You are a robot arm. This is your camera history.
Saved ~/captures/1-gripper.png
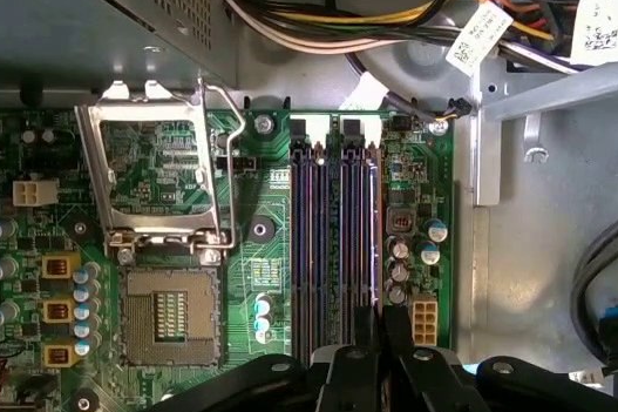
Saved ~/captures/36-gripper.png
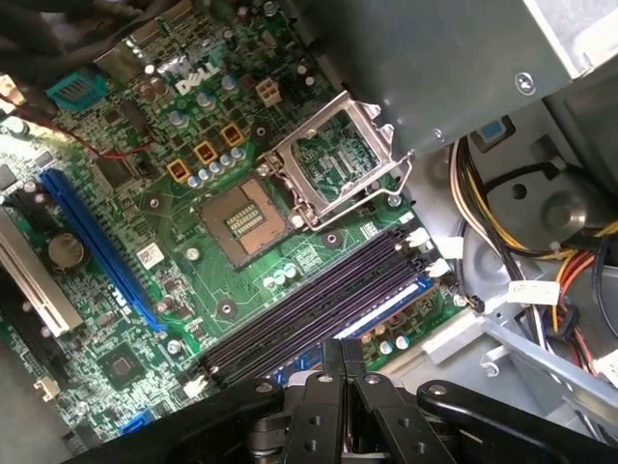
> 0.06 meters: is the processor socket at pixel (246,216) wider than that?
No
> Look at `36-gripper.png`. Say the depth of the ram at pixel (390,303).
About 0.205 meters
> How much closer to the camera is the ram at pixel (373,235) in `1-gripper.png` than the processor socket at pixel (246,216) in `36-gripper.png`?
0.039 meters
